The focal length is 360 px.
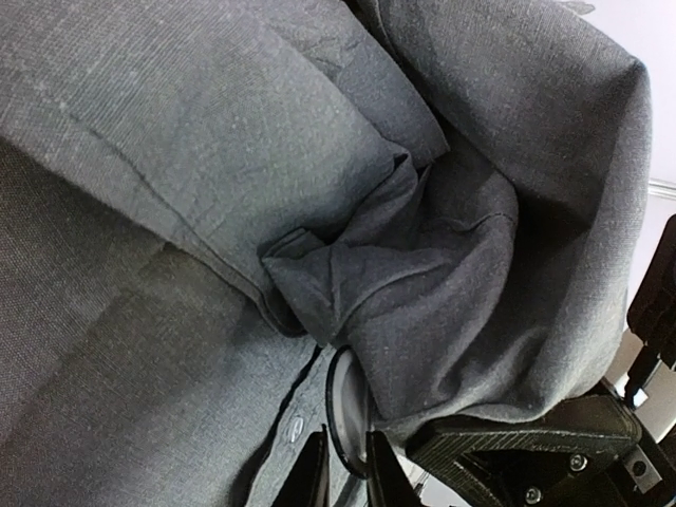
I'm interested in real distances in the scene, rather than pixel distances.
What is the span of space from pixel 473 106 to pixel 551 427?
0.10 meters

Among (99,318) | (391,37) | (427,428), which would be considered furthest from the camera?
(391,37)

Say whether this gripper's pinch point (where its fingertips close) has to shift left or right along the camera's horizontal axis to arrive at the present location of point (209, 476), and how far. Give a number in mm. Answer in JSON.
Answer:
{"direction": "left", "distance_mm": 46}

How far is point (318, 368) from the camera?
0.15m

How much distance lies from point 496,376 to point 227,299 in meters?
0.07

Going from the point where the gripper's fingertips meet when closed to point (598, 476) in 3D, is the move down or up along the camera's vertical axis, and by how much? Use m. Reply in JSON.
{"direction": "down", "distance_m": 0.029}

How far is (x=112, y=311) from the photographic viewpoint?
0.06 m

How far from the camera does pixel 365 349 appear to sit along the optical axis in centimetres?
9.1

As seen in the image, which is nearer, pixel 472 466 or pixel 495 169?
pixel 472 466

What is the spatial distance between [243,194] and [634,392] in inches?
6.08

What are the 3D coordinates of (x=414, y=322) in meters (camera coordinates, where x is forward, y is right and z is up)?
(0.090, 0.018, -0.016)

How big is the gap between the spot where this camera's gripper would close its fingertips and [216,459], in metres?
0.05

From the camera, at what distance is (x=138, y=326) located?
0.229ft

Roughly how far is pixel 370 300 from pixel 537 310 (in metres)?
0.05

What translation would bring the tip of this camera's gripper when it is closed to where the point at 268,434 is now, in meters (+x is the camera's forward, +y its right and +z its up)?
(0.033, -0.031, -0.015)

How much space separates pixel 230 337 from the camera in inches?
3.94

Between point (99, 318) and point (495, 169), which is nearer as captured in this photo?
point (99, 318)

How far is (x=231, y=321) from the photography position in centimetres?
10.0

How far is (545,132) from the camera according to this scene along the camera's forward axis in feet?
0.32

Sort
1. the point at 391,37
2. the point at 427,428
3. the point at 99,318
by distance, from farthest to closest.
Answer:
the point at 391,37
the point at 427,428
the point at 99,318

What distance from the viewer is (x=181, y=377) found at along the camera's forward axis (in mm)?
83

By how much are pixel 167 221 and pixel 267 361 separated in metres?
0.07

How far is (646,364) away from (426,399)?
0.09 meters

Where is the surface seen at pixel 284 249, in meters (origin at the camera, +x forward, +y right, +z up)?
(0.105, -0.018, 0.003)

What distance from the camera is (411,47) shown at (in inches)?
4.16

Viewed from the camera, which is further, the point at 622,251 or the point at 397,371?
the point at 397,371

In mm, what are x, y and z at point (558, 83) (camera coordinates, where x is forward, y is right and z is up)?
(84, 63, 52)
